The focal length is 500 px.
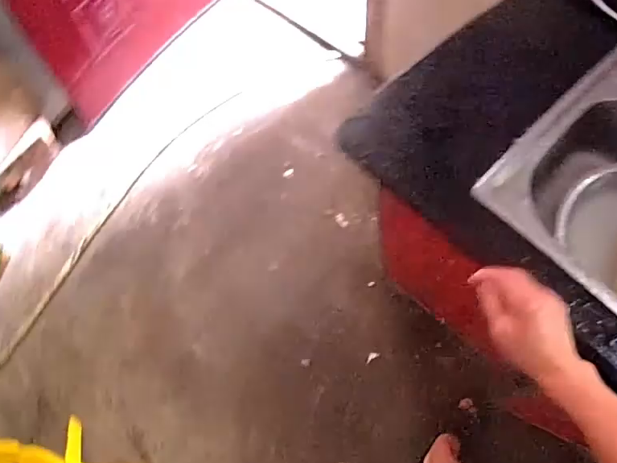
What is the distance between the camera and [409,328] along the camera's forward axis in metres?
1.253

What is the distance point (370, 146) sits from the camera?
68.1cm

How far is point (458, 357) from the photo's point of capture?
3.863ft

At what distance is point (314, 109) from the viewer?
1.514 meters

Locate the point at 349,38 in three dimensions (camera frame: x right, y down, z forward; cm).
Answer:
(8.7, -61.2, 150.3)

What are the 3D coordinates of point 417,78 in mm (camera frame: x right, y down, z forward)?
(147, -230, 707)

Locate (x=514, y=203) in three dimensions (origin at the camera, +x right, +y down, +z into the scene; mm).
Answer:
(270, -41, 616)

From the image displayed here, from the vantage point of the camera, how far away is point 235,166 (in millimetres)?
1496

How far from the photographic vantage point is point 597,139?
0.769m

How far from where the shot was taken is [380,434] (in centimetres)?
115.8

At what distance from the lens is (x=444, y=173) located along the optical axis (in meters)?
0.659

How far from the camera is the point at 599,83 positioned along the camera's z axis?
0.652m
